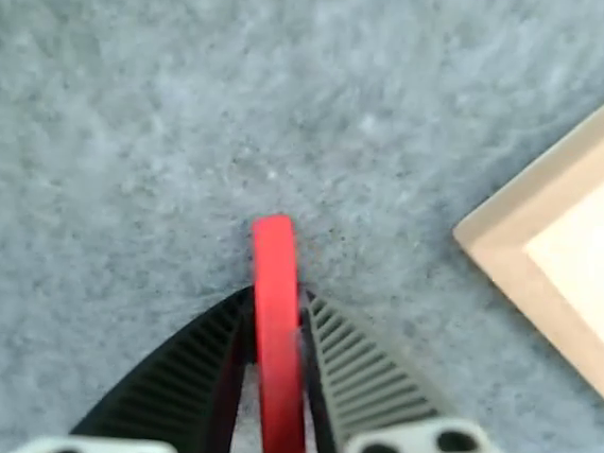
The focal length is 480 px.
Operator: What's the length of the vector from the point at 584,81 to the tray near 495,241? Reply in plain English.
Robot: As the crow flies, the point at 584,81 to the tray near 495,241 is 35 mm.
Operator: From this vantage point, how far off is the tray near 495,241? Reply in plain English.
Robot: Relative to the camera, the tray near 495,241 sits at a depth of 106 mm.
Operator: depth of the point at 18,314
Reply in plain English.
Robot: Seen from the camera, the point at 18,314 lies at a depth of 103 mm.
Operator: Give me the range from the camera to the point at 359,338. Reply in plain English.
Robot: The photo places the point at 359,338 at a depth of 102 mm.
